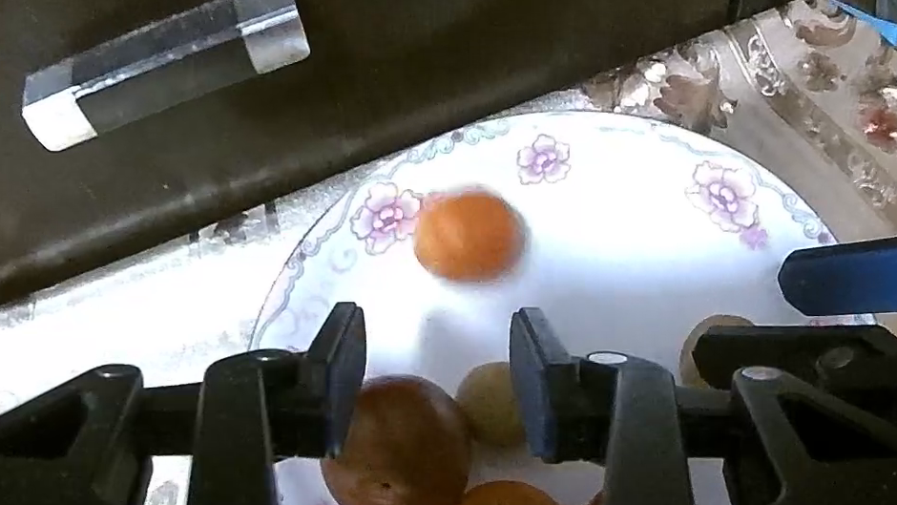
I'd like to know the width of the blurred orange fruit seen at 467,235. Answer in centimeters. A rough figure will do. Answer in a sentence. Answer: The width of the blurred orange fruit seen at 467,235 is 4 cm.
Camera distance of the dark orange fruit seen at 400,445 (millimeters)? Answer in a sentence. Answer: From the viewpoint of this photo, the dark orange fruit seen at 400,445 is 163 mm away.
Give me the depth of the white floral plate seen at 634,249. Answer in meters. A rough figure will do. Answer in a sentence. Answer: The white floral plate seen at 634,249 has a depth from the camera of 0.23 m.
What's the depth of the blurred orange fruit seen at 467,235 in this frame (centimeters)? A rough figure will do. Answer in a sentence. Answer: The blurred orange fruit seen at 467,235 has a depth from the camera of 22 cm.
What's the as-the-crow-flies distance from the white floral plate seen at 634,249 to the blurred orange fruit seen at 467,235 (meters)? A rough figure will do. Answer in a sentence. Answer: The real-world distance between the white floral plate seen at 634,249 and the blurred orange fruit seen at 467,235 is approximately 0.06 m.
